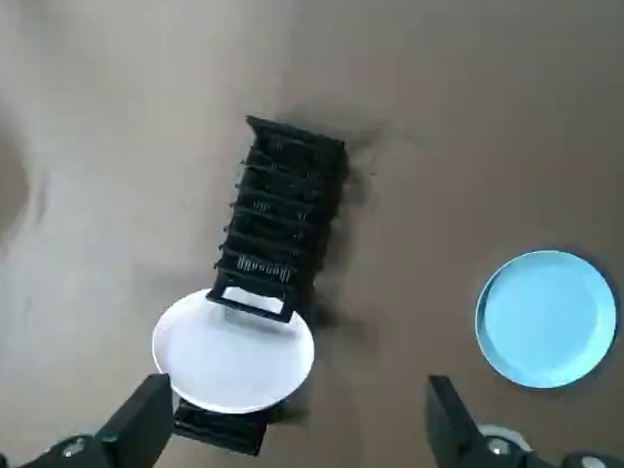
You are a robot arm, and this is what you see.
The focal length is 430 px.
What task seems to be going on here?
Putting plates in a rack
what's the real distance the spot at pixel (545, 425) to the blue plate near (546, 318)
I need it in m. Format: JSON
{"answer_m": 0.151}
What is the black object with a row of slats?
A dish rack
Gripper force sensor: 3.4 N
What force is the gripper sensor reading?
The gripper force sensor reads 3.4 N.
depth of the blue plate near (546, 318)
I need it in m. Format: JSON
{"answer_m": 0.567}
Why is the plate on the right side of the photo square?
It isn't square; it's round.
